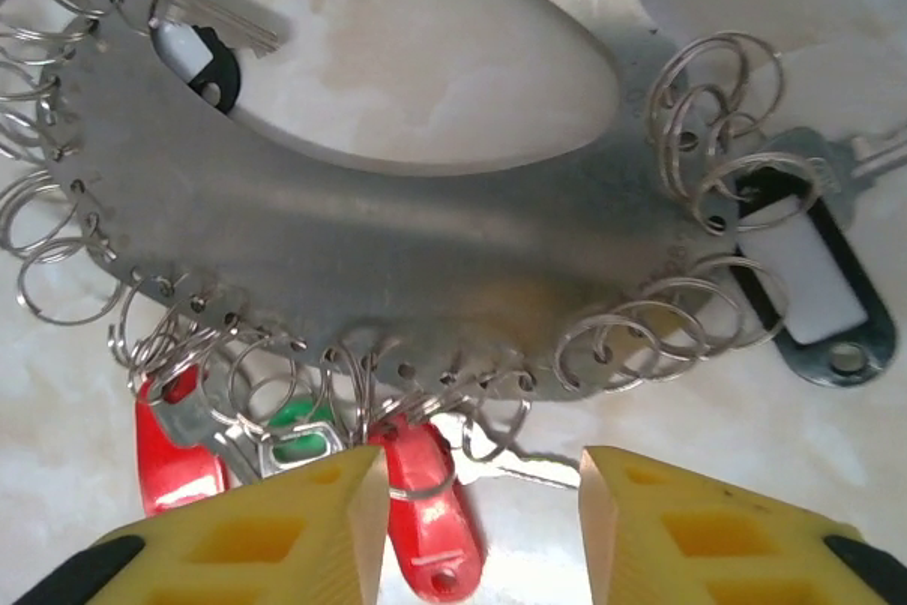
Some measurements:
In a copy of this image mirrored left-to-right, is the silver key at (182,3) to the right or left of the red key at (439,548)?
Right
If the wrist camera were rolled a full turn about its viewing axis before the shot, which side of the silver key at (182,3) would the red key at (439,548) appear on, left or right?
Right
